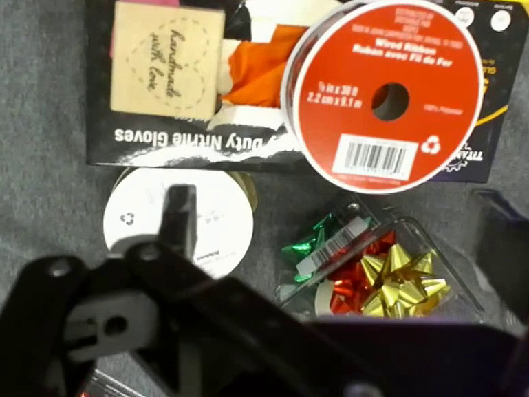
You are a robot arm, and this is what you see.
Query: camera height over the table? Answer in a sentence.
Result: It's 0.33 meters up.
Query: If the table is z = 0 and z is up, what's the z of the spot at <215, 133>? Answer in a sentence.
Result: It's 0.06 meters up.
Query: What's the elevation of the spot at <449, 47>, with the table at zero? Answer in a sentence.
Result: It's 0.09 meters up.
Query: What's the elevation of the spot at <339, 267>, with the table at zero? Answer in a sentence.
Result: Its height is 0.07 meters.
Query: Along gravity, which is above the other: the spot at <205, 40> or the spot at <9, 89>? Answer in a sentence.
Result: The spot at <205, 40> is higher.
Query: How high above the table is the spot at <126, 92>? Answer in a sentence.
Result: Its height is 0.09 meters.
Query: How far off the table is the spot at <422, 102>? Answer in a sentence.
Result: Its height is 0.09 meters.
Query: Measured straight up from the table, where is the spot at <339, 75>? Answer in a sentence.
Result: It's 0.09 meters up.
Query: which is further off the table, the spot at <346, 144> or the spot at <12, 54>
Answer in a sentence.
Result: The spot at <346, 144> is higher.
